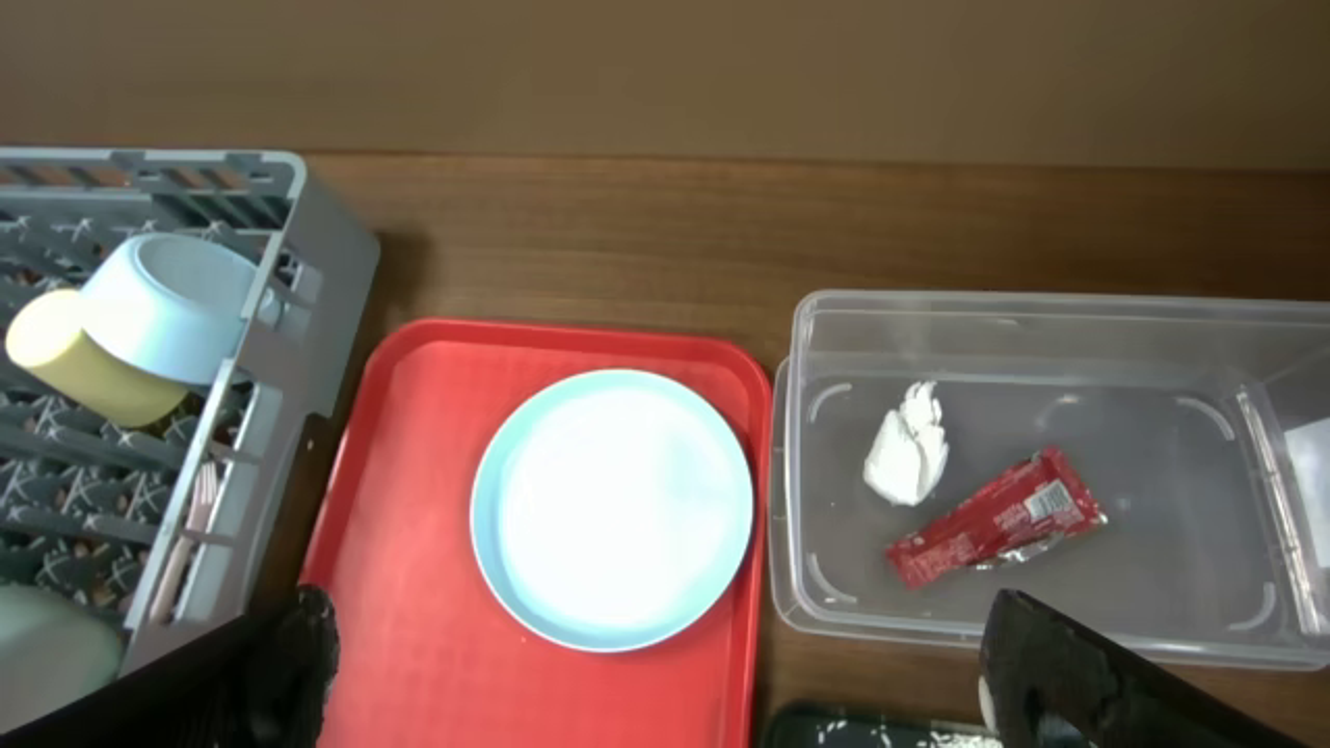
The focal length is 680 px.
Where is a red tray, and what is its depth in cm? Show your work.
Location: (454, 678)
Edges: (316, 529), (760, 553)
Size in the image = √((760 − 316)² + (553 − 529)²) = 445 px
Real size ≈ 30.0 cm
Depth = focal length × real size ÷ size in the image = 680 × 30.0 ÷ 445 = 45.8 cm
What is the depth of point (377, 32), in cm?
48.6
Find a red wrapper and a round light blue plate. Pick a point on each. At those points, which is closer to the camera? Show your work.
Red wrapper: at (1035, 505), depth ≈ 41.4 cm
Round light blue plate: at (612, 495), depth ≈ 45.8 cm
Compare the depths: 41.4 < 45.8
Answer: red wrapper
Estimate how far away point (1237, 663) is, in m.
0.385
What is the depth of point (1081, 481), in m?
0.431
